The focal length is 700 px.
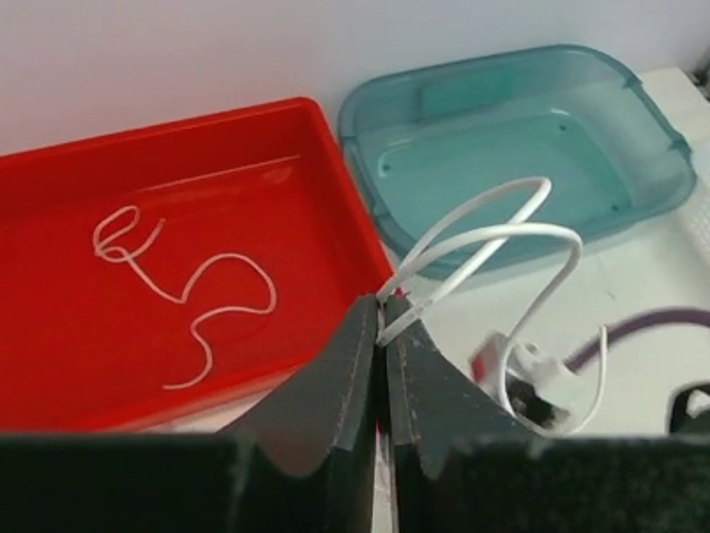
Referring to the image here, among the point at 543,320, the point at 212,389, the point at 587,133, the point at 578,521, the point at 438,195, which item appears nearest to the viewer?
the point at 578,521

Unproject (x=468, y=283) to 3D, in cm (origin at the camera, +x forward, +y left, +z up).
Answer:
(71.2, -11.4, -1.8)

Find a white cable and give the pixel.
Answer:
[502, 232]

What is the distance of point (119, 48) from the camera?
0.602m

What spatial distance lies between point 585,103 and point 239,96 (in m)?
0.429

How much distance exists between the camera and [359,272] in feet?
2.194

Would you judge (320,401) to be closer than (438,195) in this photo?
Yes

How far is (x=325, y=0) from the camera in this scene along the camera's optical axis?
0.634 m

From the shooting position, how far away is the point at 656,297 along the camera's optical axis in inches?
28.30

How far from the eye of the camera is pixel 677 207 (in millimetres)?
697

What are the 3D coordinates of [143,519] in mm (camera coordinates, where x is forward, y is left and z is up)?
(29, 9, -11)

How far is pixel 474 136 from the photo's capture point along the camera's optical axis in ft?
2.694

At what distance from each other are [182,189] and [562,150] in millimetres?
451

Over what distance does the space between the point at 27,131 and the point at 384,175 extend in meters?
0.367

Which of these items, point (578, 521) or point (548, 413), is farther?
point (548, 413)

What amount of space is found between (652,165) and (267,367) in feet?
1.634

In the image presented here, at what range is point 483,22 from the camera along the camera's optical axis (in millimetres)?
729

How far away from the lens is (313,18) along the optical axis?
64.7 cm
